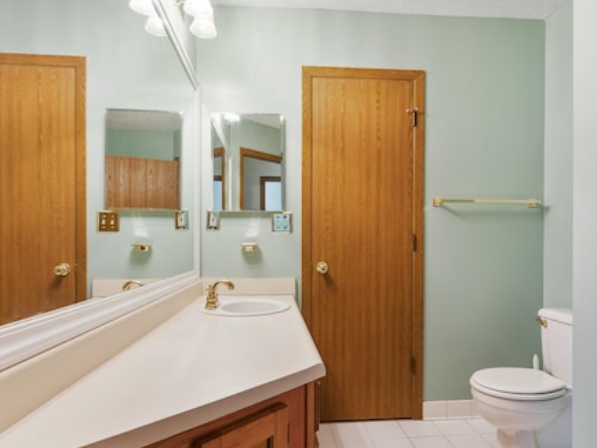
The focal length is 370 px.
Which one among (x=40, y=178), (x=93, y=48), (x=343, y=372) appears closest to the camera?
(x=40, y=178)

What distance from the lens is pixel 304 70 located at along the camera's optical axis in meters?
2.23

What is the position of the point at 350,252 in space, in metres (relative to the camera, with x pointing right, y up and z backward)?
(0.32, -0.18, -2.19)

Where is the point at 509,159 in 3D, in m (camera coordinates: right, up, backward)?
(1.32, 0.40, -2.28)

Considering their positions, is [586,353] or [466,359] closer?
[586,353]

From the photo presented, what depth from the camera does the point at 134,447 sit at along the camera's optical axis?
58cm

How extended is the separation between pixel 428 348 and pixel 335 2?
212 cm

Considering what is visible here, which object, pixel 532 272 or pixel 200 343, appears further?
pixel 532 272

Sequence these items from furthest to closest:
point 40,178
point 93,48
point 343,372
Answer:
1. point 343,372
2. point 93,48
3. point 40,178

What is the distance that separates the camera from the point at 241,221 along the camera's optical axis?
2.20 meters

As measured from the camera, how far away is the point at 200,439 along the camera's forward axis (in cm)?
70

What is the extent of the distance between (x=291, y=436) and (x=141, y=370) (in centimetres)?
41

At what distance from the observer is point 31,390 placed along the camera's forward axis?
2.16 feet

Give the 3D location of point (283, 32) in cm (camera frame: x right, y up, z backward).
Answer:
(-9, 113, -224)

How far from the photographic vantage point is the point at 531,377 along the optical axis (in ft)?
5.96

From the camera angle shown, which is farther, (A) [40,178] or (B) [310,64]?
(B) [310,64]

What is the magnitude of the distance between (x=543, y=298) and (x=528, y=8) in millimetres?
1764

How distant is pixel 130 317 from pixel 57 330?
332mm

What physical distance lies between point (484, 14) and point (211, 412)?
2.63m

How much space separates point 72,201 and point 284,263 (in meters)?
1.41

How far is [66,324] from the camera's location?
819 millimetres

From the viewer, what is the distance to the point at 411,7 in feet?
7.29

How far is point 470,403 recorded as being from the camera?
220cm
